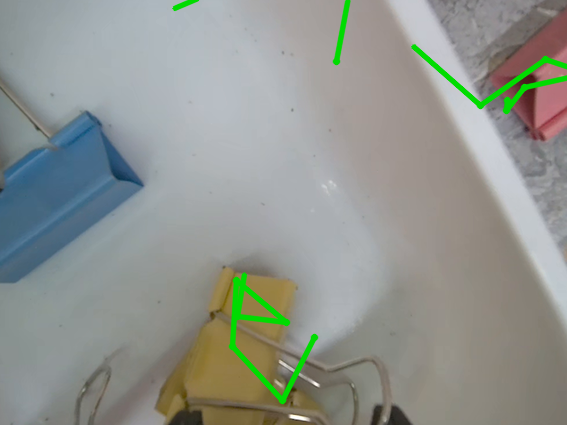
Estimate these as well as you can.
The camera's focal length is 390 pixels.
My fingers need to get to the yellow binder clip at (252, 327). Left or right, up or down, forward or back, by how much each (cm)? 1.0 centimetres left / 1.0 centimetres up / 1.9 centimetres forward
